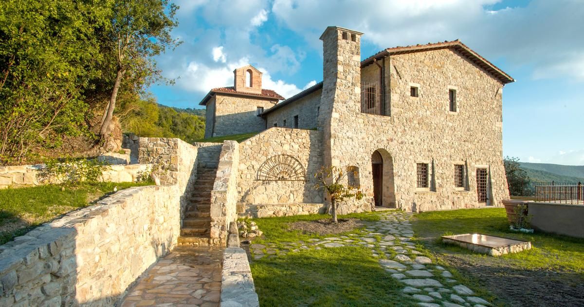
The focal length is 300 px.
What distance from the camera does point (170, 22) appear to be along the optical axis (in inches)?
582

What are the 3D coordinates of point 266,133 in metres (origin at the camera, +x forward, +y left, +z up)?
(12.44, 1.05, 0.81)

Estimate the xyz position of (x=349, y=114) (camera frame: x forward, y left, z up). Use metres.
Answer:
(13.38, -2.55, 1.71)

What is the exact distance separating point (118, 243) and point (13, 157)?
555cm

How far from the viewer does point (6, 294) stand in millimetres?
2229

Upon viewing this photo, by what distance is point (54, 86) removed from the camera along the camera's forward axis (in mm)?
8273

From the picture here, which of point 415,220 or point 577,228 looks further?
point 415,220

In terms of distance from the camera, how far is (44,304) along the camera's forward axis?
8.69ft

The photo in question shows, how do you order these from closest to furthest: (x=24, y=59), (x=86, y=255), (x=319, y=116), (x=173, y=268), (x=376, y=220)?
(x=86, y=255), (x=173, y=268), (x=24, y=59), (x=376, y=220), (x=319, y=116)

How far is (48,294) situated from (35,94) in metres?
7.61

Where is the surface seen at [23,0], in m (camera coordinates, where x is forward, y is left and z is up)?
(7.24, 6.43, 3.65)

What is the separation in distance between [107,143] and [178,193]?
356 inches

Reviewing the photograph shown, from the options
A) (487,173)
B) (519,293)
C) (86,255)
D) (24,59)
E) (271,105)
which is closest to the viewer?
(86,255)

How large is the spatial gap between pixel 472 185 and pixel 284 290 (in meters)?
15.6

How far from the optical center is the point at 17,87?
7605 mm

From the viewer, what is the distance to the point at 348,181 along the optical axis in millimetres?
13328

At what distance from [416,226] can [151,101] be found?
22.8 meters

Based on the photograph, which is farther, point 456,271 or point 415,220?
point 415,220

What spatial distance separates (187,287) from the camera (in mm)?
4777

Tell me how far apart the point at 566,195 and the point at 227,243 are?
11.9 m

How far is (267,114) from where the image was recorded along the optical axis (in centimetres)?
2300

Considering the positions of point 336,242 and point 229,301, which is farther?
point 336,242

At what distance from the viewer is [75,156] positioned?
11.9 meters
